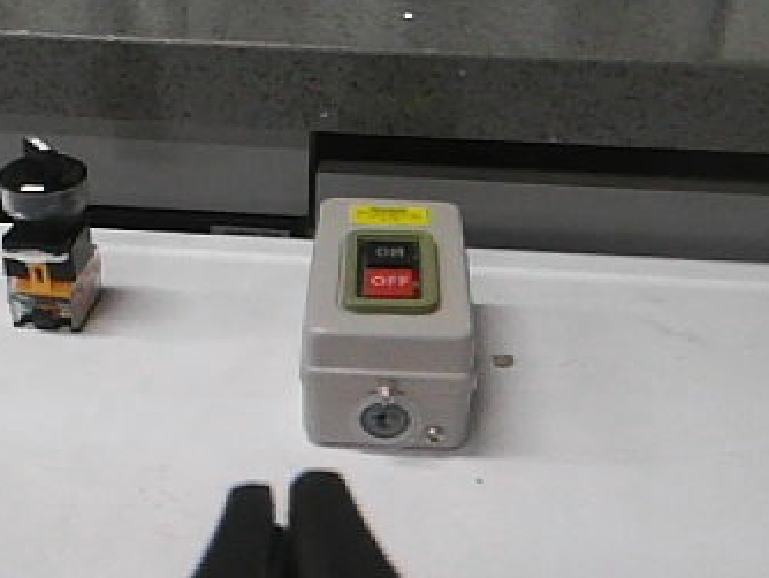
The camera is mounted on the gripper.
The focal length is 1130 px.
**Question:** How about the grey switch box, does it exceed 1.1in across?
**Answer:** yes

